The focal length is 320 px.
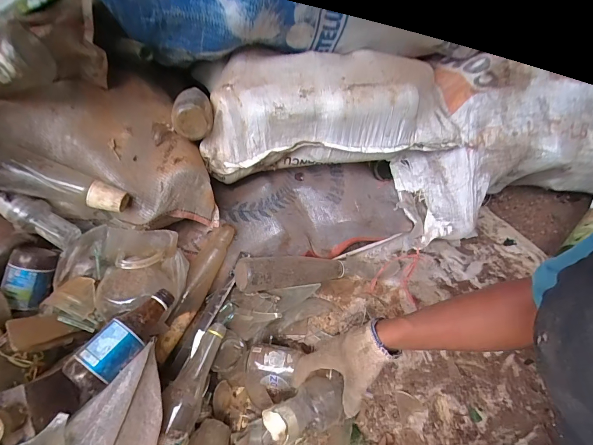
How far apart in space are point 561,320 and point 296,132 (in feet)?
1.49

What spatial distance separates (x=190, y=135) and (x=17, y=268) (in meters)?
0.29

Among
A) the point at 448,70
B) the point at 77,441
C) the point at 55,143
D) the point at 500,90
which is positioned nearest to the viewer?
the point at 77,441

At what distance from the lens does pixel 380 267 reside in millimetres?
712

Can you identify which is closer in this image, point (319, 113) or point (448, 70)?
point (319, 113)

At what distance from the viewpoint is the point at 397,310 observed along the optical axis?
0.63 m

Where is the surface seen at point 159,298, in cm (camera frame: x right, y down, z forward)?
(-18.3, 10.1, 42.4)

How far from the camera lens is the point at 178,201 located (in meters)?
0.50

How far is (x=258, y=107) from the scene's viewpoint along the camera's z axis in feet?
1.70

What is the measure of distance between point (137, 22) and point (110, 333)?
1.468 feet

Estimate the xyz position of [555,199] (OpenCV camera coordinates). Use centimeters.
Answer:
(65.0, -5.6, 79.5)

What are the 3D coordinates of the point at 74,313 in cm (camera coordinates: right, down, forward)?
(-29.2, 11.9, 41.7)

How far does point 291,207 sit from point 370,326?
0.29m

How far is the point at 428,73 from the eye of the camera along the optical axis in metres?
0.62

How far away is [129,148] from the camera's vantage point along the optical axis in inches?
19.06

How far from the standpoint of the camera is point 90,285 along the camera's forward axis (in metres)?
0.44

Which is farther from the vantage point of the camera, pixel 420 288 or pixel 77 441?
pixel 420 288

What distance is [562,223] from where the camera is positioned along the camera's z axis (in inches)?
29.19

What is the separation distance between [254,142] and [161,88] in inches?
9.31

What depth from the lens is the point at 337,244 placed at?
711 millimetres

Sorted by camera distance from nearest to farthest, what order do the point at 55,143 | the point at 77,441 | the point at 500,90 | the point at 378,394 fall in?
1. the point at 77,441
2. the point at 55,143
3. the point at 378,394
4. the point at 500,90

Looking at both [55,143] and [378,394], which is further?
[378,394]

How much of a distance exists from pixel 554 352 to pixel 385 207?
0.51 m
